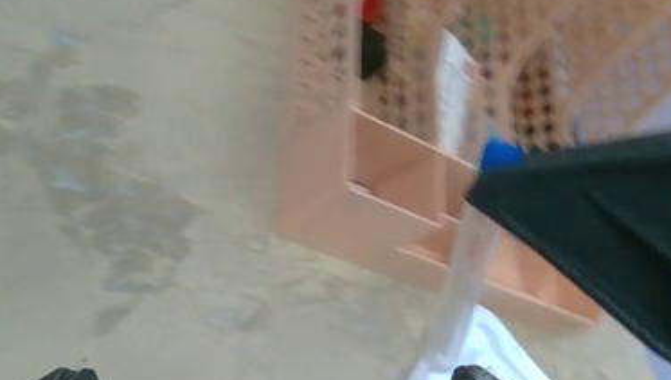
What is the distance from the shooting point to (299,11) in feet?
2.12

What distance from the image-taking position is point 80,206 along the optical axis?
471 millimetres

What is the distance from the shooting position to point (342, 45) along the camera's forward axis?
1.871 feet

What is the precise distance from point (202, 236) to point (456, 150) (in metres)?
0.24

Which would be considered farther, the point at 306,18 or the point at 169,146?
the point at 306,18

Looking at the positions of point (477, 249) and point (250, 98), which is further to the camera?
point (250, 98)

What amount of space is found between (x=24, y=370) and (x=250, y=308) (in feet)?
0.52

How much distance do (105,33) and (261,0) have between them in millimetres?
154

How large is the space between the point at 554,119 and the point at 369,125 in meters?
0.24

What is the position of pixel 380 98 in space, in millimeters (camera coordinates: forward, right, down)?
(654, 37, -75)

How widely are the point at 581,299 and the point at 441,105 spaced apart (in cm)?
23.2

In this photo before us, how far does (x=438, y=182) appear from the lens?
0.56 metres

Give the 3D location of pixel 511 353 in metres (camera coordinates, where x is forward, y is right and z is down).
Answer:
(0.643, 0.147, 0.137)

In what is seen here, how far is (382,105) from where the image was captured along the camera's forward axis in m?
0.65

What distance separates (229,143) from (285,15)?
0.15m

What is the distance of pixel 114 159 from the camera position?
1.641ft

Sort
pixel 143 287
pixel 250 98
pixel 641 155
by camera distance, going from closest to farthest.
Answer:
pixel 641 155 < pixel 143 287 < pixel 250 98

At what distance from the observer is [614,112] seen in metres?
0.76

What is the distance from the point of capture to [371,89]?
0.67 m

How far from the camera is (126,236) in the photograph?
483 millimetres

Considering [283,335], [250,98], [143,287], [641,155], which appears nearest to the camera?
[641,155]

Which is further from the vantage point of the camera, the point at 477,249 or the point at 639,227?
the point at 477,249

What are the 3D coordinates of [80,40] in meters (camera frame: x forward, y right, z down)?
(0.520, -0.171, -0.099)
